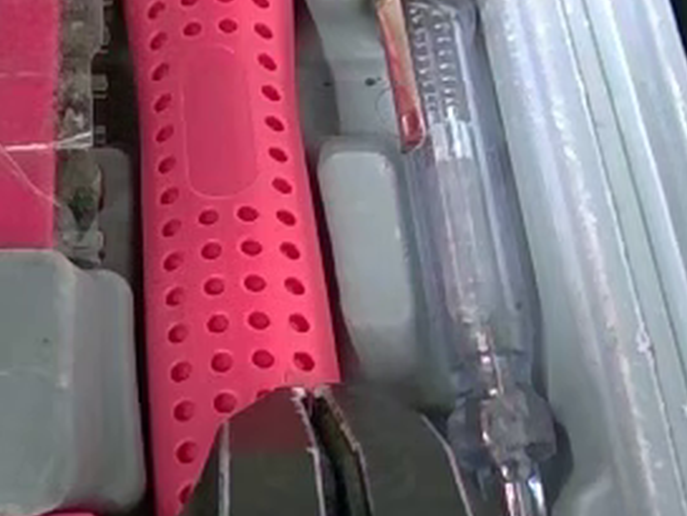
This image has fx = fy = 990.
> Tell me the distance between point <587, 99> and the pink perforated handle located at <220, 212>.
4.7 cm
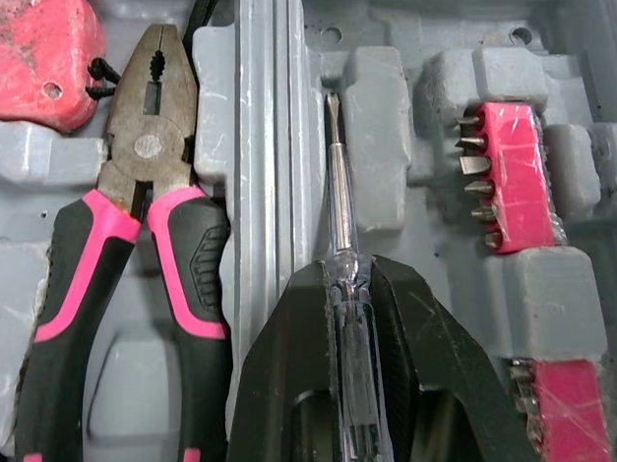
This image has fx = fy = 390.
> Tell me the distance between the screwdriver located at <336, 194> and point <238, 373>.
5.5 cm
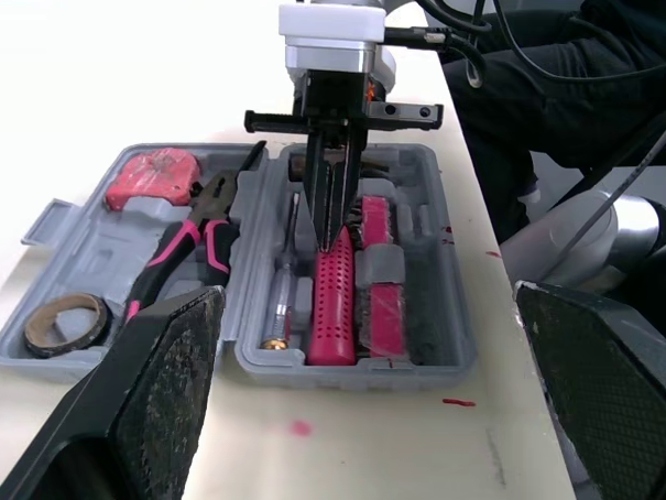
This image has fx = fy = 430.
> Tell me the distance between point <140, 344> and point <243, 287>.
17.4 cm
